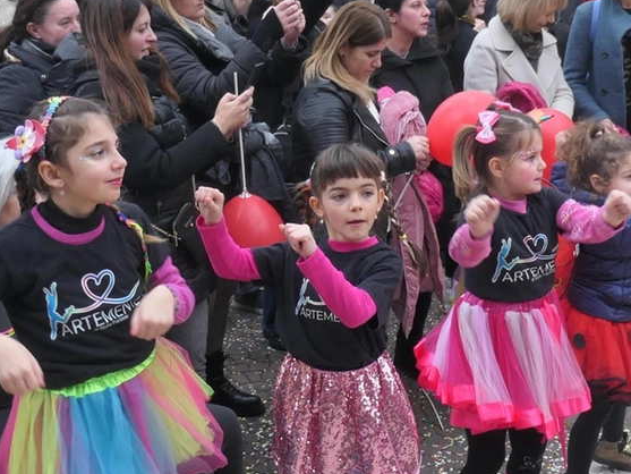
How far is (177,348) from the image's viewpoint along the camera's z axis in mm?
3308

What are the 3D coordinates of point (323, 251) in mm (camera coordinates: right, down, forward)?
(25, 42, 3438)

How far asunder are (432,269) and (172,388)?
204 cm

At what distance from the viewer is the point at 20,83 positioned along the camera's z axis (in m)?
4.71

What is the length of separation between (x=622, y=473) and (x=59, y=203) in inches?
96.1

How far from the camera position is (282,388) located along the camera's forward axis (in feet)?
11.3

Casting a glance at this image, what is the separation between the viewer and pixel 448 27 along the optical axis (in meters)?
6.09

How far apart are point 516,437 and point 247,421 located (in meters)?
1.67

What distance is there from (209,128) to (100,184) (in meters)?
1.17

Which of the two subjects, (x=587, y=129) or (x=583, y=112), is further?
(x=583, y=112)

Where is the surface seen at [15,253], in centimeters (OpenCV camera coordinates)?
(-76, 4, 292)

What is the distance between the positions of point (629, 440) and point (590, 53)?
2.09 metres

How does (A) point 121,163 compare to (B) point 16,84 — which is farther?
(B) point 16,84

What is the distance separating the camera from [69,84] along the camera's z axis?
435 centimetres

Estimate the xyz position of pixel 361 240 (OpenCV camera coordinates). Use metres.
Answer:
(0.14, 0.01, 3.42)

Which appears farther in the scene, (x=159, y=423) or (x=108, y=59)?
(x=108, y=59)

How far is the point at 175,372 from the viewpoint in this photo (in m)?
3.19

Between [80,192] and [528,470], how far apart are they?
1699 millimetres

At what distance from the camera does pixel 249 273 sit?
3387mm

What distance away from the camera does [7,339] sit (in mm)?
2762

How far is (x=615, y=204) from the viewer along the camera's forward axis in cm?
336

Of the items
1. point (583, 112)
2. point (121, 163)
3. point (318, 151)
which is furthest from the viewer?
point (583, 112)

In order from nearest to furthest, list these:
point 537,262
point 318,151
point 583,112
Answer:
point 537,262, point 318,151, point 583,112
